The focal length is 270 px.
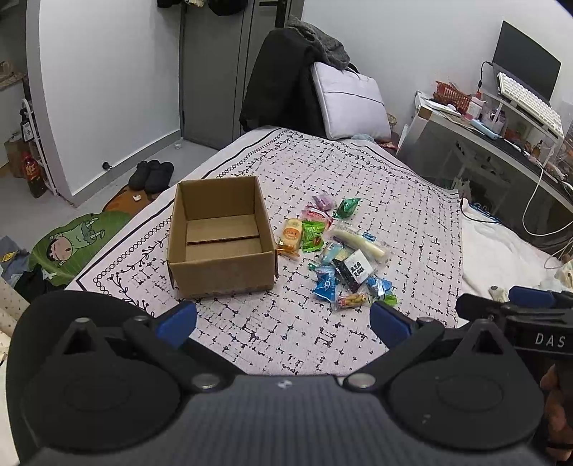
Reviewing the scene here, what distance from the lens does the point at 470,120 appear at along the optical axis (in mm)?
677

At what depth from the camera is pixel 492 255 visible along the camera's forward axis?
554mm

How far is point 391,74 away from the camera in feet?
3.090

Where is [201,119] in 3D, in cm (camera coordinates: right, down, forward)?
(-53.5, -77.4, 155.4)

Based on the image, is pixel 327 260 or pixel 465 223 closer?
pixel 327 260

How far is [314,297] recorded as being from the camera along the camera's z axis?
425 mm

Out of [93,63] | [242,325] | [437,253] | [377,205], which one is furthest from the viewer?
[93,63]

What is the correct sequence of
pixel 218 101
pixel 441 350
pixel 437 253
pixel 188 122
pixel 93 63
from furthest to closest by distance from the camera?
pixel 188 122 → pixel 218 101 → pixel 93 63 → pixel 437 253 → pixel 441 350

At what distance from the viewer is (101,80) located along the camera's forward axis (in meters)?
0.925

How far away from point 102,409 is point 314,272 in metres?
0.437

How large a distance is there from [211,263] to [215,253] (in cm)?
12.7

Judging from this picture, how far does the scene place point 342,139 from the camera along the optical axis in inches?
32.89

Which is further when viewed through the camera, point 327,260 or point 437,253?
point 437,253

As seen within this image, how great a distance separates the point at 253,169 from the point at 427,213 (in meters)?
0.469

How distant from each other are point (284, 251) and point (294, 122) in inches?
21.45

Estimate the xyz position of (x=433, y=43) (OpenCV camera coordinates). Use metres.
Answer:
(0.624, -0.818, 0.756)

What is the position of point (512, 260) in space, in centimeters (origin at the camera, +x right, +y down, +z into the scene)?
(64.8, 6.0, 54.7)

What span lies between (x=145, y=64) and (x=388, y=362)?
167.5cm

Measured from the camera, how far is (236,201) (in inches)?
20.35

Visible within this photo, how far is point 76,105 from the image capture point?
0.868m

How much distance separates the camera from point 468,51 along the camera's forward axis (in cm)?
69.2

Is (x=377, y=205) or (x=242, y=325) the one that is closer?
(x=242, y=325)

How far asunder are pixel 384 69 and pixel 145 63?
126.3 cm
